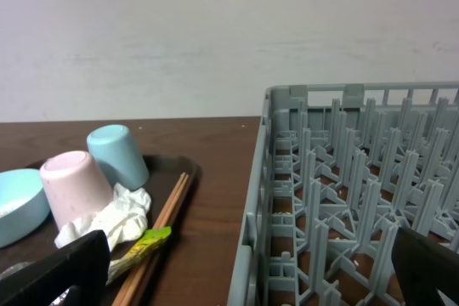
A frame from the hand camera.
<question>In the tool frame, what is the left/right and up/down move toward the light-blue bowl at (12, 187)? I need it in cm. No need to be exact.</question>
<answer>The in-plane displacement from the gripper axis to the light-blue bowl at (12, 187) amounts to 33 cm left and 13 cm down.</answer>
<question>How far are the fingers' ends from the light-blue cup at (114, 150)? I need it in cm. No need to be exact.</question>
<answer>I estimate 33 cm.</answer>
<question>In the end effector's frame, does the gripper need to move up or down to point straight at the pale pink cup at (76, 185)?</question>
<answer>In gripper coordinates, the vertical direction toward the pale pink cup at (76, 185) is down.</answer>
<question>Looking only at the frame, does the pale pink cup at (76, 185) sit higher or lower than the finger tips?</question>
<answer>The pale pink cup at (76, 185) is higher in the frame.</answer>
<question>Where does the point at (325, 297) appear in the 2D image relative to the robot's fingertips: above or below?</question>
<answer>The point at (325, 297) appears below the robot's fingertips in the 2D image.</answer>
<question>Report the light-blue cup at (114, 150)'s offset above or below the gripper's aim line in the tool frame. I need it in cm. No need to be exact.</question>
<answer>The gripper's vertical error to the light-blue cup at (114, 150), expressed in its own frame, is 8 cm down.</answer>
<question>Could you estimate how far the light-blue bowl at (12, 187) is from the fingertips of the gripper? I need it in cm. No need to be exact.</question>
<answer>Approximately 44 cm.</answer>
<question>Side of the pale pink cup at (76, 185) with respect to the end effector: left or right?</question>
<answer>Left, that's it.</answer>
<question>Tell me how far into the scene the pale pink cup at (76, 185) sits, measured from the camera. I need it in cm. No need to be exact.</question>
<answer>The camera is 31 cm from the pale pink cup at (76, 185).</answer>
